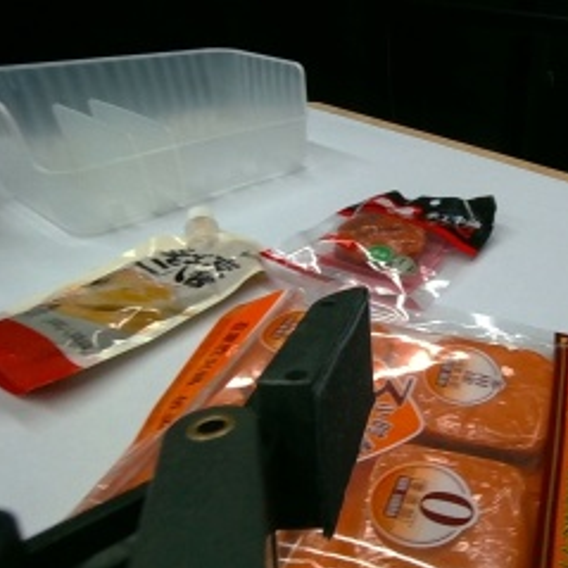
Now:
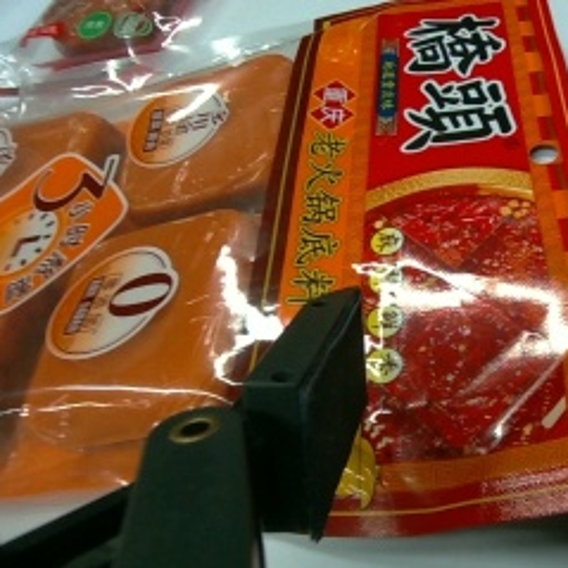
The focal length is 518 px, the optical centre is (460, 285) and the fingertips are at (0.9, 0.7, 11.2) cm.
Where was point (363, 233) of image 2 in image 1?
out of view
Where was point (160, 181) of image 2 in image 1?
[452, 416]
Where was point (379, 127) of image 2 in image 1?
out of view
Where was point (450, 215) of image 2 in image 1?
out of view
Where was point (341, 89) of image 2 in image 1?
out of view
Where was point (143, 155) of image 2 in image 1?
[436, 387]
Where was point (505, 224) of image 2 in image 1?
out of view
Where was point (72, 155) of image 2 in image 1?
[377, 360]
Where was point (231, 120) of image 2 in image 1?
[507, 391]
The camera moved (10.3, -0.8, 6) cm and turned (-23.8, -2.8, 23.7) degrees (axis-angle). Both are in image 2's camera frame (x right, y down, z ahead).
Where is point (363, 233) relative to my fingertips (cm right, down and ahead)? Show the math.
Same point in image 1: out of view, so can't triangulate
Depth by eye ≈ 13.6 cm
Right of the camera = (x − centre x) × depth ÷ focal length = (363 − 460) × 13.6 ÷ 518 = -2.5 cm
Down from the camera = (y − centre y) × depth ÷ focal length = (233 − 285) × 13.6 ÷ 518 = -1.4 cm
Offset = (right, down, depth) − fingertips = (-2.5, -1.4, 13.6) − (0.9, 0.7, 11.2) = (-3.4, -2.1, 2.4) cm
Is that point where the fingertips would close? no
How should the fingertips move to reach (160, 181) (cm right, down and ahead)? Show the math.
Same point in image 1: (452, 416)
Lens distortion: small
Without the rotation = (452, 416) rotated by (23.8, 2.8, -23.7) degrees = (485, 190)
Shift in x = 485 − 160 = 325 px
Pixels from centre = 485 − 460 = 25 px
Depth = (focal length × move right − pixels from centre × move ahead) ÷ shift = (518 × 10.3 − 25 × 6) ÷ 325 = (5335.4 − 150) ÷ 325 = 5185.4 ÷ 325 = 16.0 cm
Right of the camera = (x − centre x) × depth ÷ focal length = (160 − 460) × 16.0 ÷ 518 = -9.3 cm
Down from the camera = (y − centre y) × depth ÷ focal length = (181 − 285) × 16.0 ÷ 518 = -3.2 cm
Offset = (right, down, depth) − fingertips = (-9.3, -3.2, 16.0) − (0.9, 0.7, 11.2) = (-10.2, -3.9, 4.8) cm
Is that point where the fingertips would close? no
